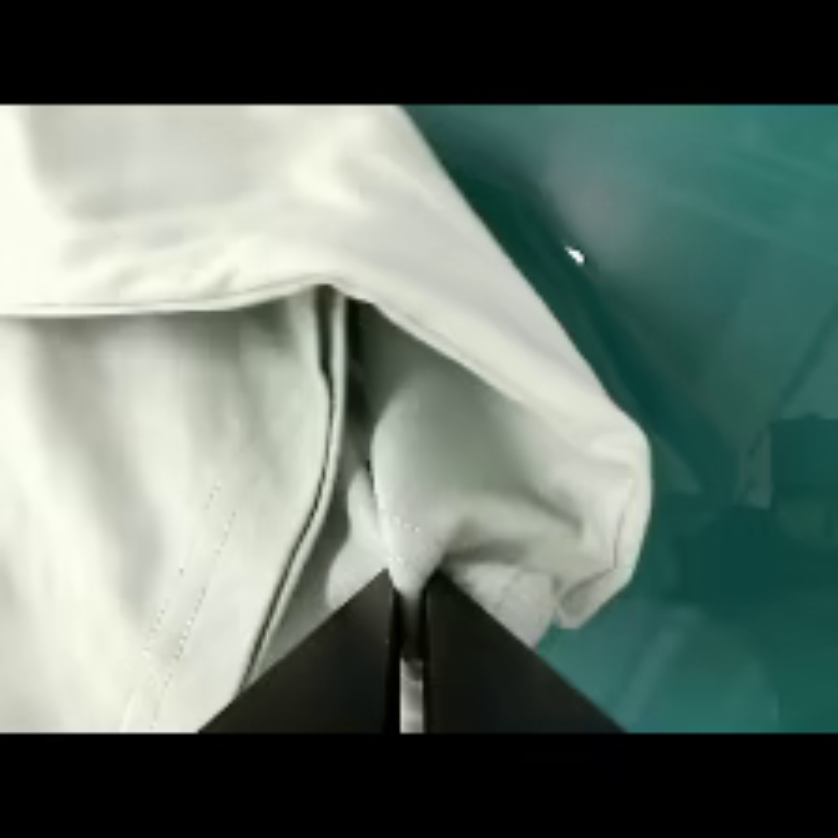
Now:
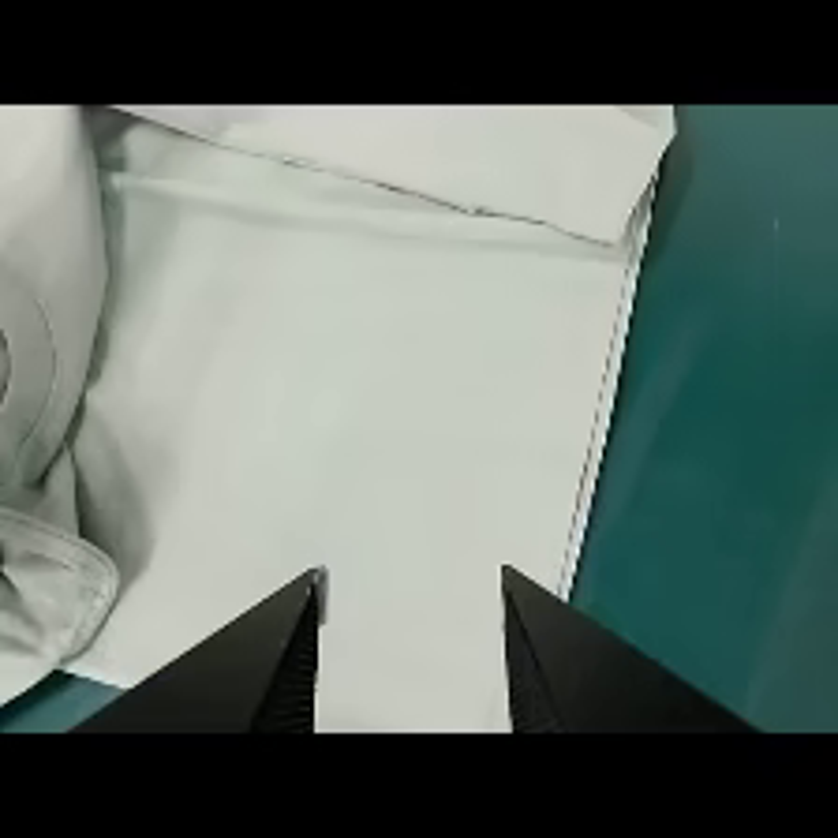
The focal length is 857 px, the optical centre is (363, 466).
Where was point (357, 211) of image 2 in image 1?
out of view
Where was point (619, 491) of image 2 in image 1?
out of view
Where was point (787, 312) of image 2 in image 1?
out of view
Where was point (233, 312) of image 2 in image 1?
out of view
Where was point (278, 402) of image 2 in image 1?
out of view
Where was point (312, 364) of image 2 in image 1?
out of view
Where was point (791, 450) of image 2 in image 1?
out of view
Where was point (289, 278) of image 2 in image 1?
out of view
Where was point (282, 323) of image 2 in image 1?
out of view
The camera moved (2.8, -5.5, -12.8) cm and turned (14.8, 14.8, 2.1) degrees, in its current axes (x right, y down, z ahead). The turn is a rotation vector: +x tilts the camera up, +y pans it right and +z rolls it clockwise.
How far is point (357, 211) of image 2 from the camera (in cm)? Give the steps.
Match in image 1: out of view, so can't triangulate
Estimated depth ≈ 48.2 cm
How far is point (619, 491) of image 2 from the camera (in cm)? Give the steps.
Match in image 1: out of view, so can't triangulate
Estimated depth ≈ 42.4 cm
